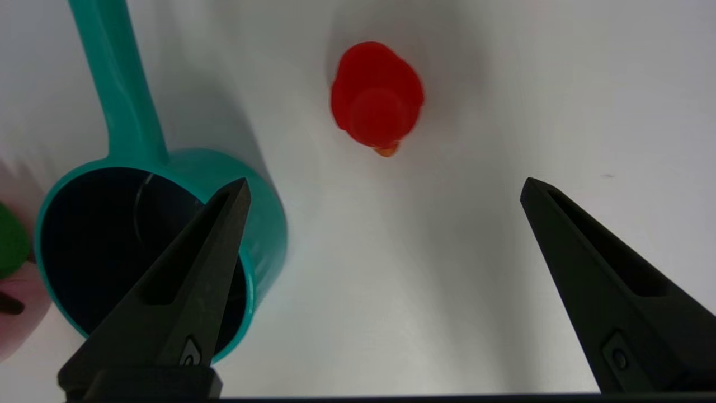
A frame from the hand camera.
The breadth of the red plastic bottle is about 4.6 cm.
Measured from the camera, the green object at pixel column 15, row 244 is 21.6 cm away.
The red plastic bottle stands 3.9 cm high.
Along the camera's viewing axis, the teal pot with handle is 20.3 cm out.
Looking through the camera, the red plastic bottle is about 16.2 cm away.
